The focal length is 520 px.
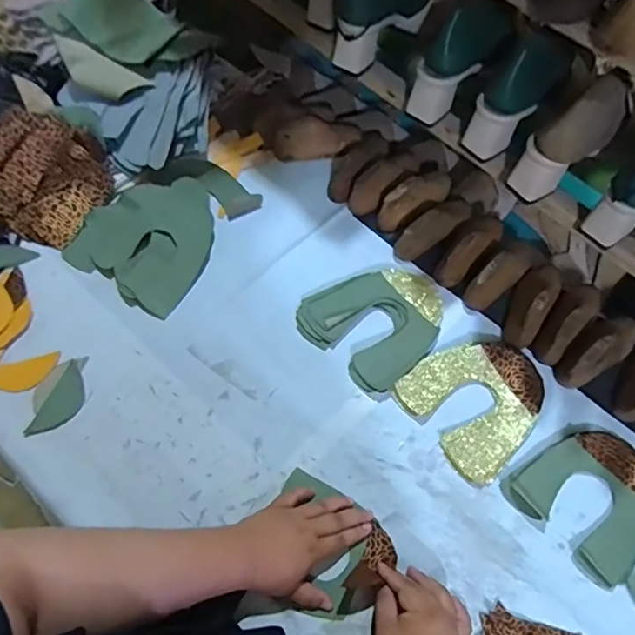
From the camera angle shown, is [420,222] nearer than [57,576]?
No

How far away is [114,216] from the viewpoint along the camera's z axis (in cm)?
80.7

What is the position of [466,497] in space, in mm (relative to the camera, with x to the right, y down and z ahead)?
(177, 216, 598)

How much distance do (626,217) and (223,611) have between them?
24.46 inches

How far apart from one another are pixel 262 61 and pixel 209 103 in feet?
0.661

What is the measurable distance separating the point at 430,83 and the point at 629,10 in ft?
0.876

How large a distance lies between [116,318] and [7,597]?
1.505 feet

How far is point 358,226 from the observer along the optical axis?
2.686 feet

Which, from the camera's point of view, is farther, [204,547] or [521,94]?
[521,94]

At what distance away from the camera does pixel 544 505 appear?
592 millimetres

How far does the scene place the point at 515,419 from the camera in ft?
2.107

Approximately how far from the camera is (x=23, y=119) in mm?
801

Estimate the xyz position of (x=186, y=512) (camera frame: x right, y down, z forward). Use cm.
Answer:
(-15.5, 23.3, 58.5)

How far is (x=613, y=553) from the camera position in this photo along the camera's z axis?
564 millimetres

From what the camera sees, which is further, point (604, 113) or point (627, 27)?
point (604, 113)

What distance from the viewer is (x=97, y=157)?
82.7 centimetres

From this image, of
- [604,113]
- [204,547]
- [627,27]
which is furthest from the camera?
[604,113]

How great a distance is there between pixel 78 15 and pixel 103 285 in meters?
0.396

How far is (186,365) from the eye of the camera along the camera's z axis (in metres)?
0.686

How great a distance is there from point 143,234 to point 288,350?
27.9 cm

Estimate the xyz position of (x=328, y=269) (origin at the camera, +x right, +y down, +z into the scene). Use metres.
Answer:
(0.014, -0.061, 0.773)

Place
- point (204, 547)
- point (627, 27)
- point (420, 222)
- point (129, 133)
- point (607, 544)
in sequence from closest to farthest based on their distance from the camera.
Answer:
1. point (204, 547)
2. point (627, 27)
3. point (607, 544)
4. point (420, 222)
5. point (129, 133)

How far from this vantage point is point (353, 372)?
0.688 metres
